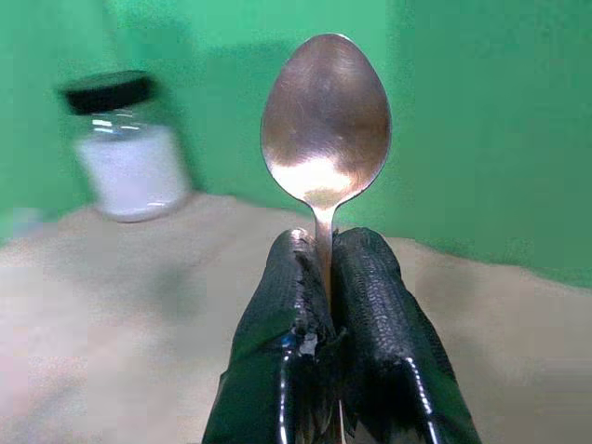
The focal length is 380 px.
* **spatial distance the metal spoon at (325, 120) to the surface at (338, 274):** 0.052 m
* **Distance (the surface at (391, 268), the surface at (314, 86)):** 0.064 m
* **depth of the surface at (275, 117):** 0.118 m
* **the metal spoon at (325, 120)/the surface at (338, 274) farther from lens:** the metal spoon at (325, 120)
* **Euclidean distance the surface at (275, 117) to the surface at (359, 425):** 0.088 m
